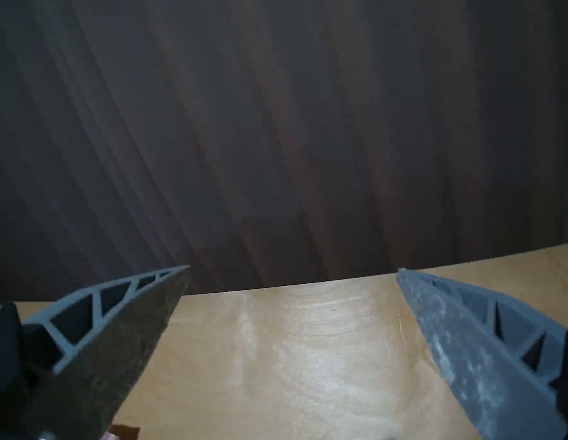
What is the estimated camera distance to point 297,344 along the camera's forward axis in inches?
13.09

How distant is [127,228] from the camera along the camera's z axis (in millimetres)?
1196

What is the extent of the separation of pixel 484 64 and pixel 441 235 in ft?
1.669

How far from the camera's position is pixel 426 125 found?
0.752 metres

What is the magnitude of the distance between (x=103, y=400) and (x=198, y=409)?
283mm

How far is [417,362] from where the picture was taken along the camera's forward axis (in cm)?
27.1

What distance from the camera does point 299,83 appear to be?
2.497ft

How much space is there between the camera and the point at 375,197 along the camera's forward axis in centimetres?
91.0

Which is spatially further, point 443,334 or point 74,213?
point 74,213

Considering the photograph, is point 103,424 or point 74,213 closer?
point 103,424

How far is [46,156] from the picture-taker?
1080mm

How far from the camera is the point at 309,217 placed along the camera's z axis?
3.285 ft

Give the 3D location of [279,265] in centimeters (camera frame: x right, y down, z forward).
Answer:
(-1.8, 16.9, 115.2)

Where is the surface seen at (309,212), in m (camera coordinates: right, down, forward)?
(0.081, -0.021, 0.989)

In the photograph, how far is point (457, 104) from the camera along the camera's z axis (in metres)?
0.703

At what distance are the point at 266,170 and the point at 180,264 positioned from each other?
58.4cm

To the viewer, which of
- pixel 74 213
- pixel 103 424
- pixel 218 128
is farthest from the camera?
pixel 74 213

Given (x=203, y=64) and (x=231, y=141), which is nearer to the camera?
(x=203, y=64)

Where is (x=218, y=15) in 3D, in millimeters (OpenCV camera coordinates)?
(-167, -507, 704)

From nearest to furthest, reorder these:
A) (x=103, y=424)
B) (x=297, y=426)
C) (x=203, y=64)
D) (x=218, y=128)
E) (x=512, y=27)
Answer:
(x=103, y=424)
(x=297, y=426)
(x=512, y=27)
(x=203, y=64)
(x=218, y=128)

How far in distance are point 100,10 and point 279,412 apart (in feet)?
3.361

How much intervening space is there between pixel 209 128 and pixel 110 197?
0.519 m

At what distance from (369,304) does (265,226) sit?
73.4 cm
